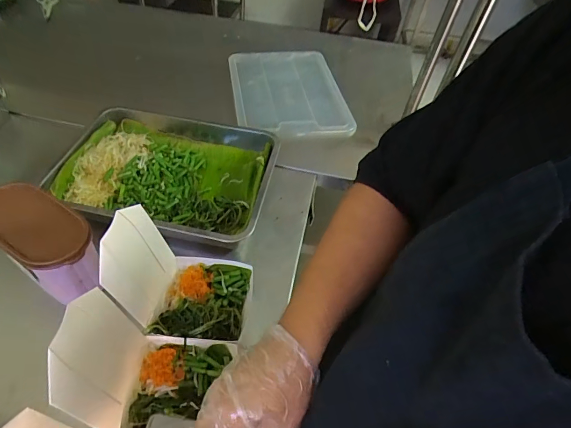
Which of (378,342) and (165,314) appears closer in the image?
(378,342)

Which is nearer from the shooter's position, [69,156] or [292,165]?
[69,156]

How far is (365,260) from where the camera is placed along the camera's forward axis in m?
0.360

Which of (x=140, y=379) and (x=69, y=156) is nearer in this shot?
(x=140, y=379)

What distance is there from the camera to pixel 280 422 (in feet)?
0.968

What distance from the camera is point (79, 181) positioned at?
664mm

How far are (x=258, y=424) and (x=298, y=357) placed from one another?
59 millimetres

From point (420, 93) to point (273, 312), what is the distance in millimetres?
570

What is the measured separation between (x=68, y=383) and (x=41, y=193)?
0.955 ft

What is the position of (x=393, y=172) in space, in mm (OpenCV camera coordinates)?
(120, -47, 433)

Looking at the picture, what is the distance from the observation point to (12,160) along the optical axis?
799 mm

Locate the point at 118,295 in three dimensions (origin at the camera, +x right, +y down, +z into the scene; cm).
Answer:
(-19.3, 9.4, 41.8)

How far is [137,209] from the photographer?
0.462 m

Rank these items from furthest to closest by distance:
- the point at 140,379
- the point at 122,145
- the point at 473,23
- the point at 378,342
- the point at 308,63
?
the point at 308,63 → the point at 122,145 → the point at 473,23 → the point at 140,379 → the point at 378,342

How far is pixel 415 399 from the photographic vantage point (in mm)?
229

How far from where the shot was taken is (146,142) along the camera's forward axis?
76.9 centimetres

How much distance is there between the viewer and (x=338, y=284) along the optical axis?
0.352m

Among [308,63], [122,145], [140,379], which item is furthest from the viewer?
[308,63]

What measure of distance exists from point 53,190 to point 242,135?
368mm

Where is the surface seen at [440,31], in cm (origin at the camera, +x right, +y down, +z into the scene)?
(29.7, -35.4, 75.2)

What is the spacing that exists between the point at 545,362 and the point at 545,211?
7.4cm

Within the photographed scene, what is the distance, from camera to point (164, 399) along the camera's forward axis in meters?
0.442

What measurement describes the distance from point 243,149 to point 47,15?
0.932 metres
